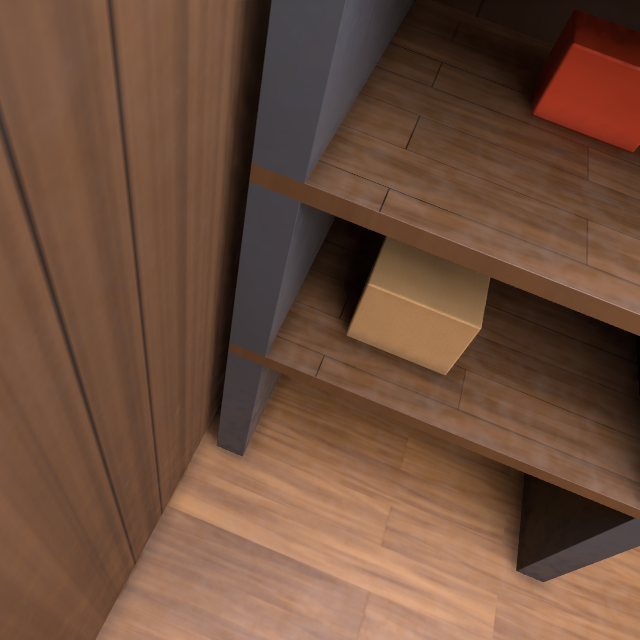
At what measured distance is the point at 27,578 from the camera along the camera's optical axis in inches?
29.21

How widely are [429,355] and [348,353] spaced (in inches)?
7.42

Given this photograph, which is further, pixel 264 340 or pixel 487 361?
pixel 487 361

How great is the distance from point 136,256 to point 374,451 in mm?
1284

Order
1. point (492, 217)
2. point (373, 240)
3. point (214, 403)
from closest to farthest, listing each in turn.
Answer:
point (492, 217), point (373, 240), point (214, 403)

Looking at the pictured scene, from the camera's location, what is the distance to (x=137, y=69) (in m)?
0.511

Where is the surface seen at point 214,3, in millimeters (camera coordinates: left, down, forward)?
(121, -363, 612)

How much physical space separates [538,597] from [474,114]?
140.1cm

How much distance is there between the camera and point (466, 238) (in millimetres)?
817

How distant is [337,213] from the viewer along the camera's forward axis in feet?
2.754

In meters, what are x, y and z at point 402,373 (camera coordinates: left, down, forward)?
(-0.195, 0.126, 1.259)

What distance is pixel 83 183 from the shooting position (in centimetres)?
49.8

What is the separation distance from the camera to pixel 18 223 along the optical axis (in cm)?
43.2

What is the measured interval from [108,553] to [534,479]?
131.3 cm

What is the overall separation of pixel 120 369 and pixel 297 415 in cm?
107.3

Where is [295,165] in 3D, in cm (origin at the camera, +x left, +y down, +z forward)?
(3.7, -23.2, 79.9)

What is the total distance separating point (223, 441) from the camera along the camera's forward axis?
5.354ft

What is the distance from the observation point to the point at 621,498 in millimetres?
1179

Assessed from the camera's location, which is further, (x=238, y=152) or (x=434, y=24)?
(x=434, y=24)

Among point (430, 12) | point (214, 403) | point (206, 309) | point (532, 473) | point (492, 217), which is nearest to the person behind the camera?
point (492, 217)

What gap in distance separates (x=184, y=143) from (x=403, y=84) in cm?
56.1

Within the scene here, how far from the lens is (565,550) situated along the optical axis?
1.427m

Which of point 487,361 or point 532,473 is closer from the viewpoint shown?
point 532,473
